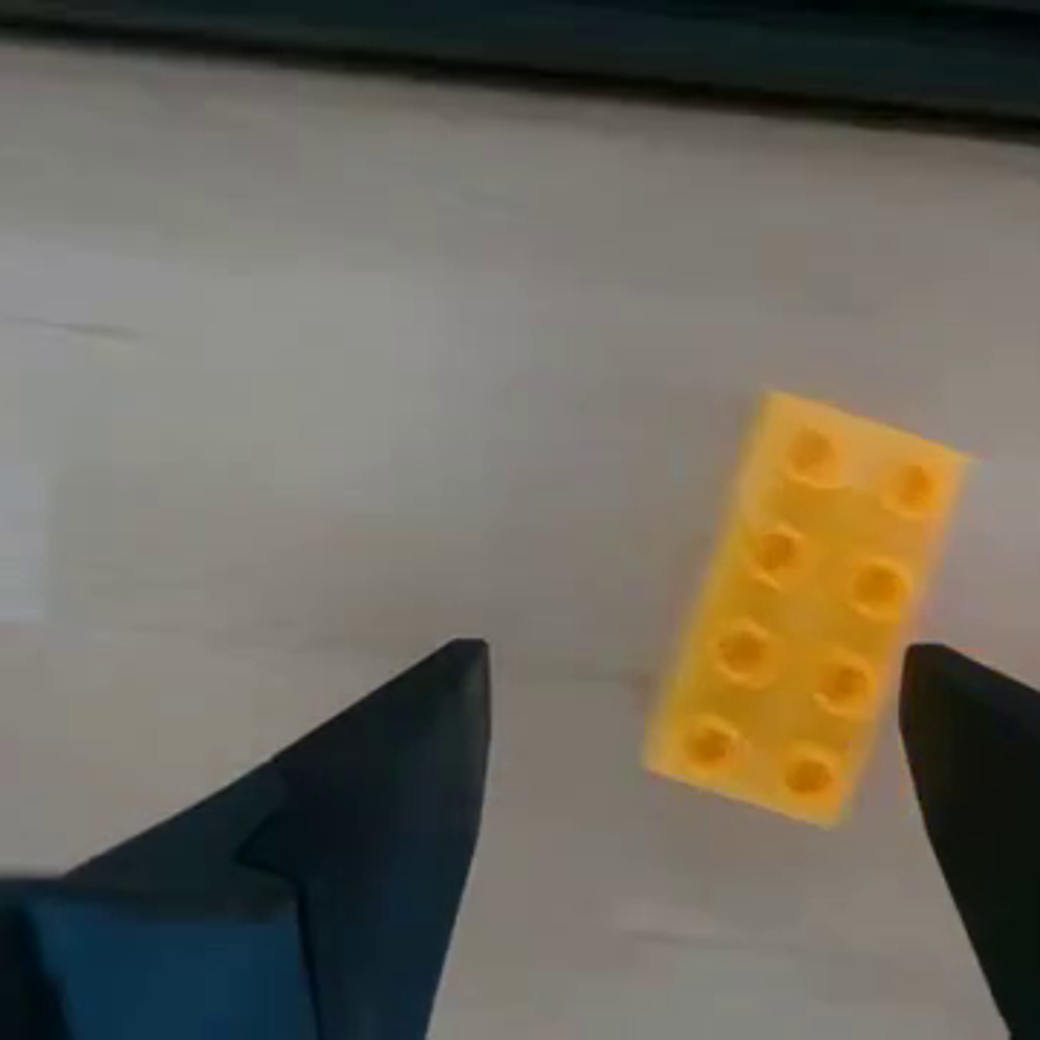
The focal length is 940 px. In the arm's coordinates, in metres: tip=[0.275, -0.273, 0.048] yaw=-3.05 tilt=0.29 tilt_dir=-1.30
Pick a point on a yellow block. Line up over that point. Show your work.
Yellow block: at (810, 642)
Where the gripper would land: (694, 613)
Offset right in the picture: about 0.019 m
Offset up in the picture: about -0.005 m
Picture right, in the arm's axes = (cos(yaw), sin(yaw)) = (cos(-3.05), sin(-3.05)) = (-0.996, -0.091)
Picture up, in the arm's axes = (-sin(yaw), cos(yaw)) = (0.091, -0.996)
Move = offset right * picture right + offset up * picture up = 0.019 * (-0.996, -0.091) + (-0.005) * (0.091, -0.996) = (-0.019, 0.003) m
Goal = tip + move = (0.275, -0.273) + (-0.019, 0.003) = (0.256, -0.270) m
Length of the move = sqrt((-0.019)^2 + 0.003^2) = 0.019 m
Lined up before the move (within 0.02 m)? 0.019 < 0.02, so yes
